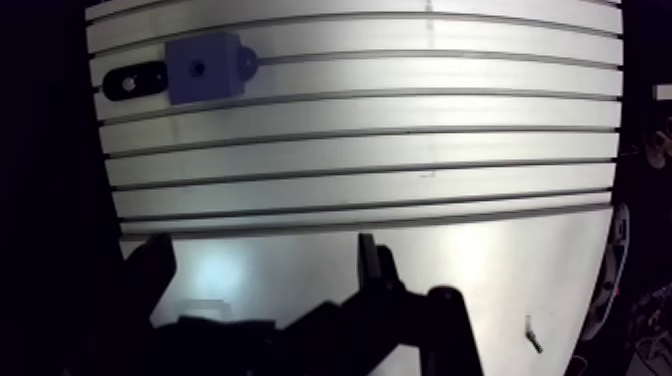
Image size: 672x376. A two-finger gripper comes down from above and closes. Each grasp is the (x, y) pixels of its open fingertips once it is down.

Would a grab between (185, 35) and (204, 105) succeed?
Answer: Yes

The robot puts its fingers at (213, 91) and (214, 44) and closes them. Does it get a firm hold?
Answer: No

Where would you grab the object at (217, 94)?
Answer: [[200, 32], [216, 102]]

